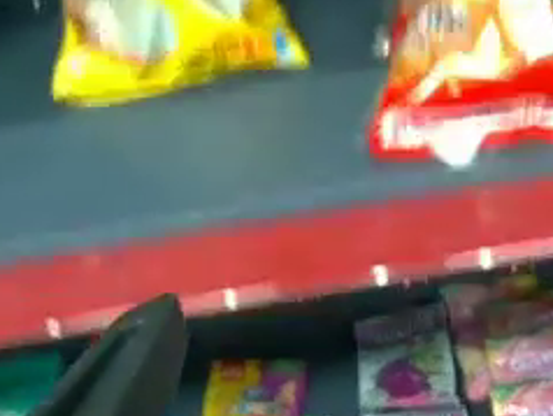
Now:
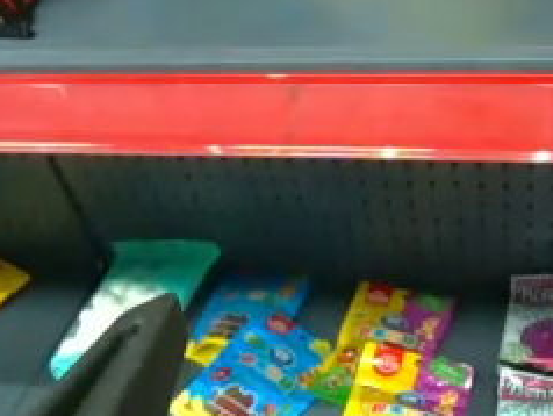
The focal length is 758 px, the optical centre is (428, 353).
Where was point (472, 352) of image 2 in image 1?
[334, 405]
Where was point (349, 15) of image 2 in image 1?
[147, 175]
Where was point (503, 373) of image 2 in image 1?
out of view
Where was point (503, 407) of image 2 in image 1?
out of view
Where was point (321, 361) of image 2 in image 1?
out of view
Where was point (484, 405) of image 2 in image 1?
out of view
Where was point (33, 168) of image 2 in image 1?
out of view
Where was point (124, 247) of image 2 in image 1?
out of view
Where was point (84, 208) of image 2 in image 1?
out of view
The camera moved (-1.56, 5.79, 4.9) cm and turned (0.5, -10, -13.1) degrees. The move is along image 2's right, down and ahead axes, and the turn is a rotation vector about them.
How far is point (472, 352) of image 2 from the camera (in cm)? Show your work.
In image 1: (334, 405)
Lens distortion: small
Corrected for the turn = (334, 405) rotated by (-0.5, 10, 13.1) degrees = (456, 404)
Parallax in y = 404 - 352 = 52 px
Pixels from centre = 404 - 353 = 51 px
Depth = (focal length × move down - pixels from centre × move ahead) / parallax = (758 × 5.79 - 51 × 4.9) / 52 = (4388.82 - 249.9) / 52 = 4138.92 / 52 = 79.6 cm
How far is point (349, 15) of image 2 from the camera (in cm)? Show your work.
In image 1: (147, 175)
Lens distortion: small
Corrected for the turn = (147, 175) rotated by (-0.5, 10, 13.1) degrees = (333, 148)
Parallax in y = 148 - 15 = 133 px
Pixels from centre = 148 - 353 = -205 px
Depth = (focal length × move down - pixels from centre × move ahead) / parallax = (758 × 5.79 - (-205) × 4.9) / 133 = (4388.82 - (-1004.5)) / 133 = 5393.32 / 133 = 40.6 cm
